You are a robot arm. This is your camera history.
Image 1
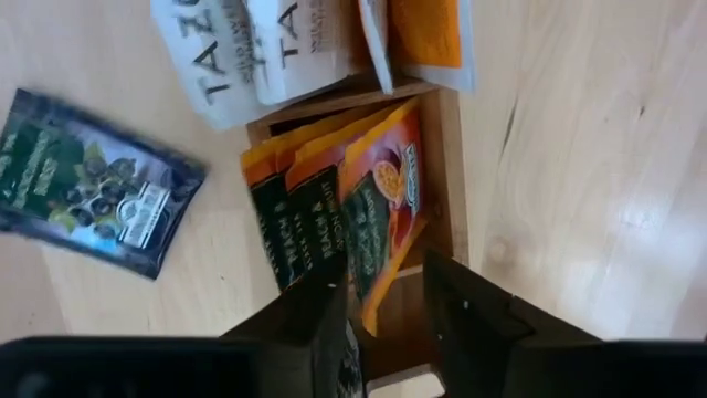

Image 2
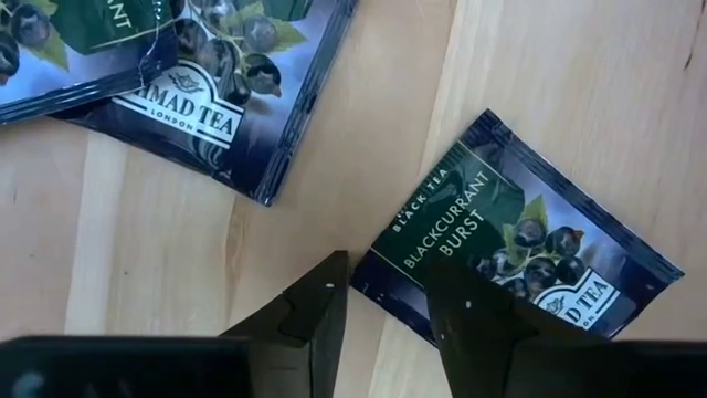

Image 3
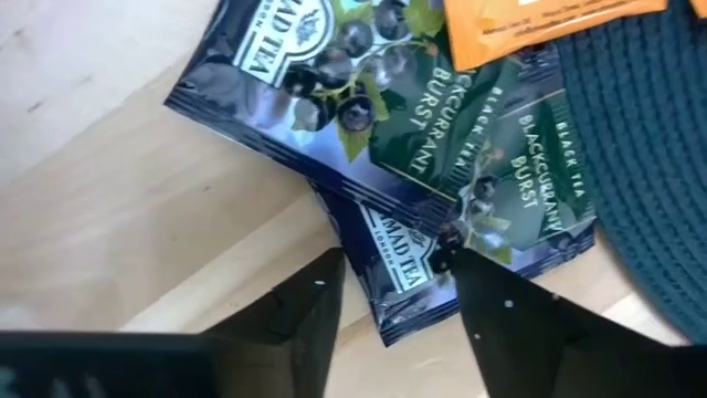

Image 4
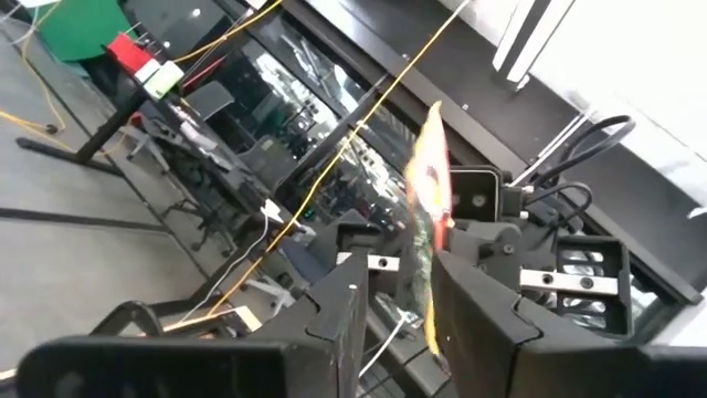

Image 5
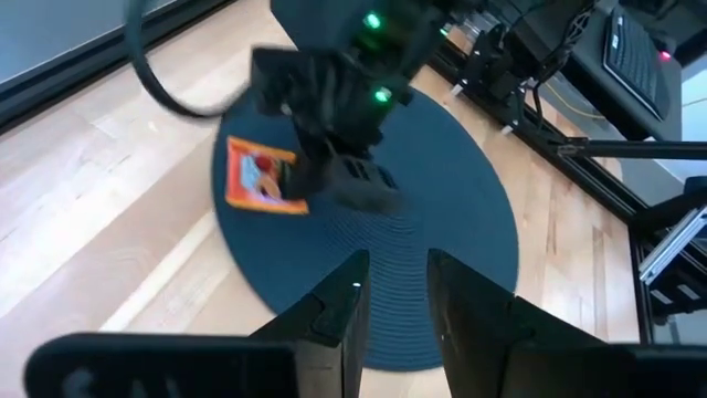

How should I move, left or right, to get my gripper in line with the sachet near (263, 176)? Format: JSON {"answer": "left"}
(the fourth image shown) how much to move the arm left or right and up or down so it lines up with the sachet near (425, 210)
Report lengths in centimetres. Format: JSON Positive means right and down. {"right_cm": 1.3, "down_cm": -1.1}
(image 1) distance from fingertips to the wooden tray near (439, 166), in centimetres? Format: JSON {"answer_cm": 5.1}
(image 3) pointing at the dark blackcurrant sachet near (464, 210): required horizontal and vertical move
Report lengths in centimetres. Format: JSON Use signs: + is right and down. {"right_cm": 1.7, "down_cm": -2.3}
